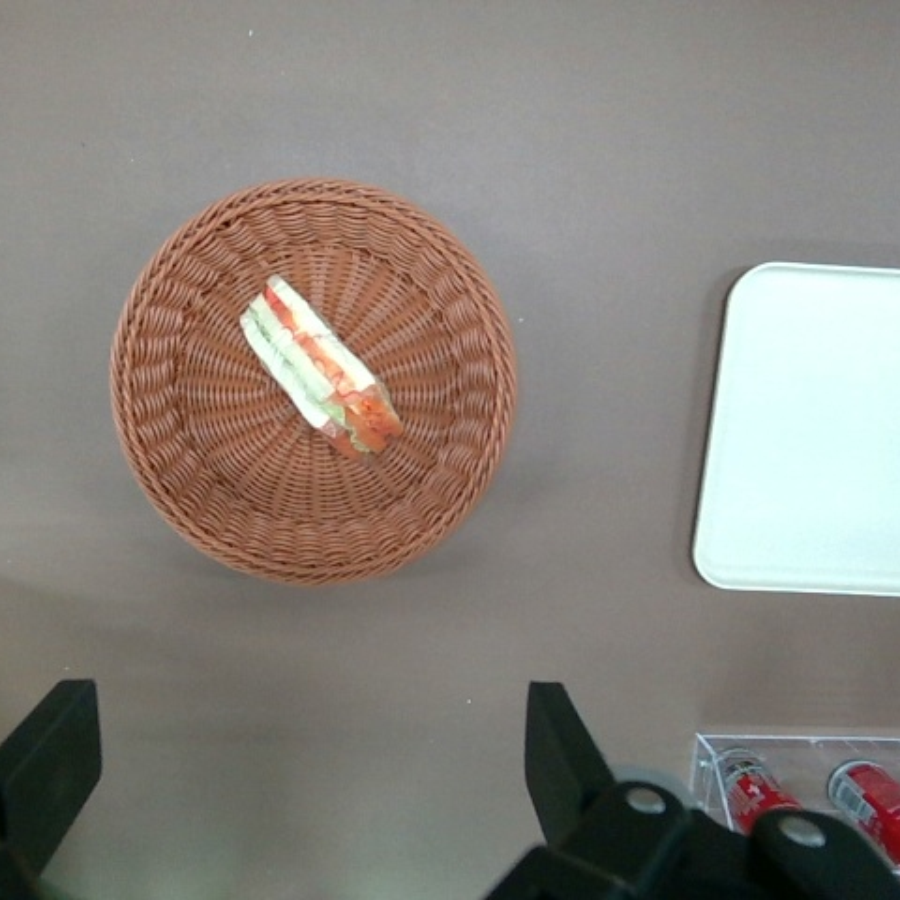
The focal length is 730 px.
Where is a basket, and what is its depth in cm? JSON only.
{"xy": [227, 460], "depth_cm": 57.6}
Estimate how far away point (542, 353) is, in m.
0.573
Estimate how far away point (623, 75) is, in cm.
53.5
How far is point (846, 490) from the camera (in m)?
0.593
